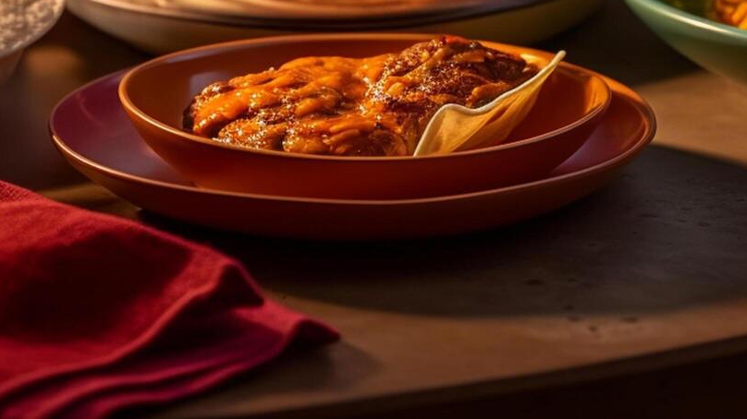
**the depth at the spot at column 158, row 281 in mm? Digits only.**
850

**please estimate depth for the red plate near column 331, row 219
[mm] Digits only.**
883

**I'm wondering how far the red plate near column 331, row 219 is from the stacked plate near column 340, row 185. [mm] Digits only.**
16

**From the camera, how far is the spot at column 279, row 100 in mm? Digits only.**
934

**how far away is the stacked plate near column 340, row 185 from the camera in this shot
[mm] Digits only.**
894

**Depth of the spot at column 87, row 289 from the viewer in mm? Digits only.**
851

